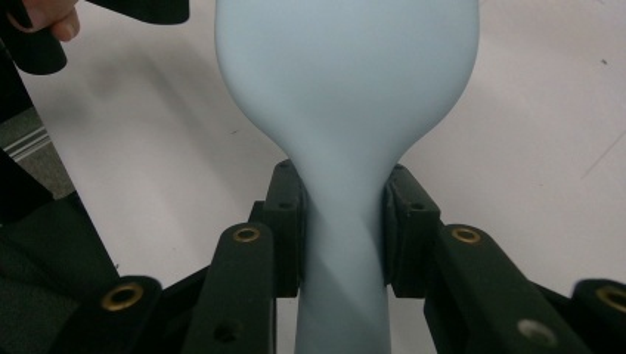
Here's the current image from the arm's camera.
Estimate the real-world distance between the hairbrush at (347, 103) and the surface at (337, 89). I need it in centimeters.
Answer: 0.4 centimeters
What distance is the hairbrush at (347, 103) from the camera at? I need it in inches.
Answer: 2.9 inches
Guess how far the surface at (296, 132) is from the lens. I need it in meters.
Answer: 0.077 meters
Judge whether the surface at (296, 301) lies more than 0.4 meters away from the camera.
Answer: No
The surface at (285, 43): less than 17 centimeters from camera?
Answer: Yes
